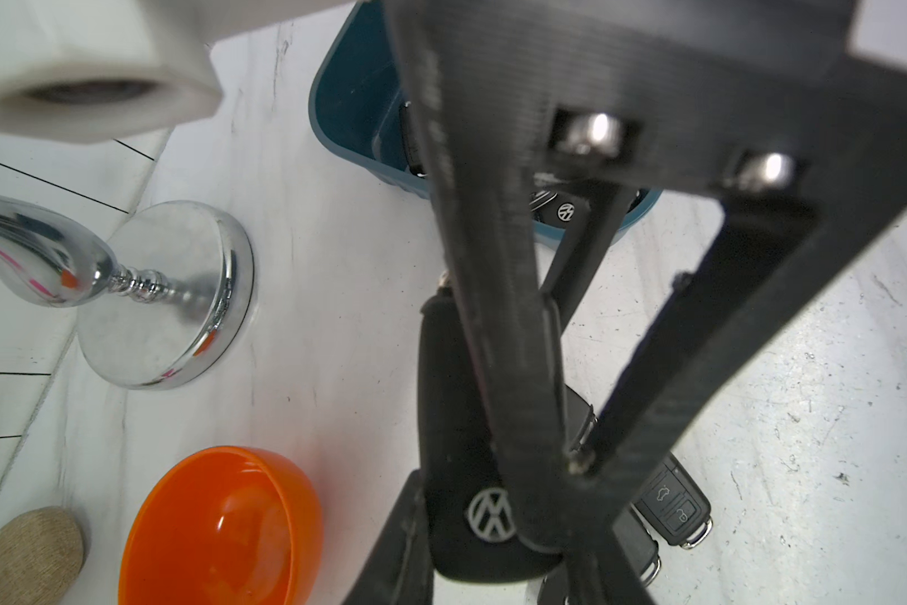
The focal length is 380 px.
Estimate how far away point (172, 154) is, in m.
0.349
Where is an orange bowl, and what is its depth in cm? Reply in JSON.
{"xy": [225, 539], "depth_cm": 23.8}
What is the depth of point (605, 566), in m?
0.064
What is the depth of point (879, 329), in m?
0.217
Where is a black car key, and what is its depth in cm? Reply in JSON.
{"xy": [671, 504], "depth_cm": 20.2}
